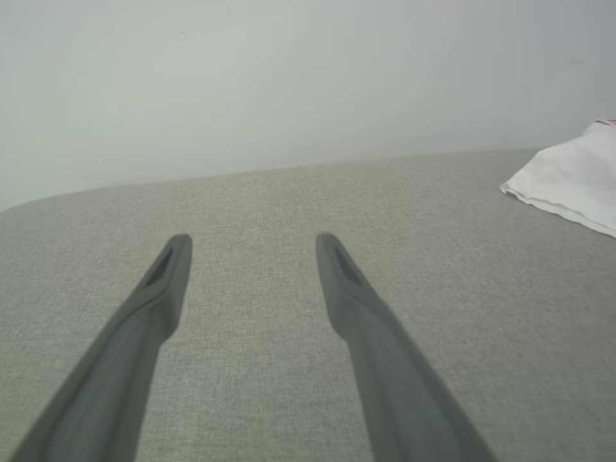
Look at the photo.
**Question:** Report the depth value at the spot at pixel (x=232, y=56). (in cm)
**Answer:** Maybe 49.0 cm.

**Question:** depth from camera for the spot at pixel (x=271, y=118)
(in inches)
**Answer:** 21.9 in, roughly.

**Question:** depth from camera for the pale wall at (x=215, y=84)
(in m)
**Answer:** It's about 0.511 m away.

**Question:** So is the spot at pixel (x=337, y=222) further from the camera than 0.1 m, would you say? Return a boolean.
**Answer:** True

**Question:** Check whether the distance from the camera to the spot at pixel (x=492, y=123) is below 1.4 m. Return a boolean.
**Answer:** True

